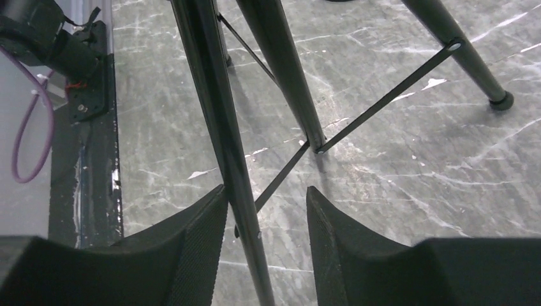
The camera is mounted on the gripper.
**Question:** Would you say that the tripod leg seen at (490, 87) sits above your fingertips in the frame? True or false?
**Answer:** True.

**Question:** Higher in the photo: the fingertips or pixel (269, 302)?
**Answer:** In the photo, the fingertips appear higher than pixel (269, 302).

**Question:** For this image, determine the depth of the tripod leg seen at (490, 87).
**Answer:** It's 24.3cm away.

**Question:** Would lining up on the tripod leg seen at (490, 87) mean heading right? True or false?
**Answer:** true

